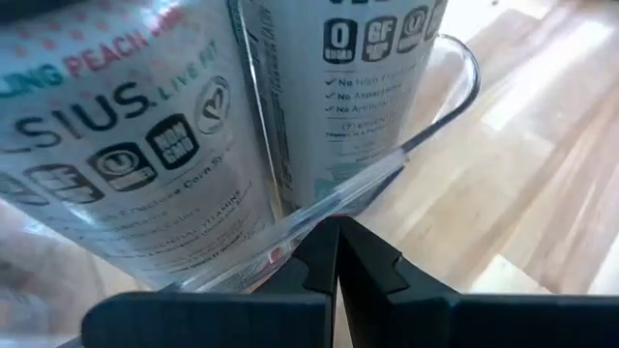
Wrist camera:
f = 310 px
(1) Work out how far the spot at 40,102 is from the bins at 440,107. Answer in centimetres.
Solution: 24.8
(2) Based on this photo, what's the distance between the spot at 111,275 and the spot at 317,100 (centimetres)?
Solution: 16.3
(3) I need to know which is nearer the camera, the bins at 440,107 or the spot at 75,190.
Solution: spot at 75,190
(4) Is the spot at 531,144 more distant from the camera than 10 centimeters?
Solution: yes
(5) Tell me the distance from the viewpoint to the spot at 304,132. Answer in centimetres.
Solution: 11.3
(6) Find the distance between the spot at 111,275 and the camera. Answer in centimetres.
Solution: 17.9
